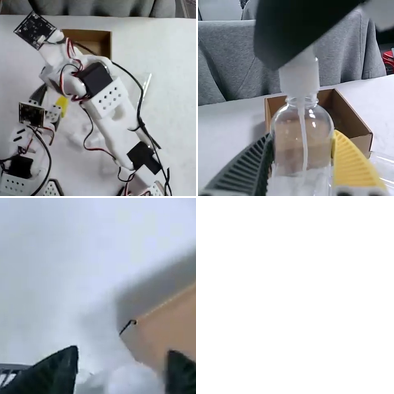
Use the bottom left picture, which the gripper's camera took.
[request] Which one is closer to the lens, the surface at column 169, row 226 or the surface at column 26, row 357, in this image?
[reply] the surface at column 26, row 357
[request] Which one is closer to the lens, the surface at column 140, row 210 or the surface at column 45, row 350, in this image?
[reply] the surface at column 45, row 350
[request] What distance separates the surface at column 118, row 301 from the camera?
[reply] 35.0 centimeters
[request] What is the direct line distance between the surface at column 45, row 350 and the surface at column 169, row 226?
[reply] 17.6 centimeters
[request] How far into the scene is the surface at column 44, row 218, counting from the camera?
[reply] 36.7 centimeters
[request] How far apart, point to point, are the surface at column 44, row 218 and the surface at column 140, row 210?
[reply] 9.6 centimeters
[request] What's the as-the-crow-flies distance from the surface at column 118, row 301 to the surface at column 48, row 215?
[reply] 10.8 centimeters
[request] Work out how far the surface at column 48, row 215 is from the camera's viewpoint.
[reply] 36.9 centimeters
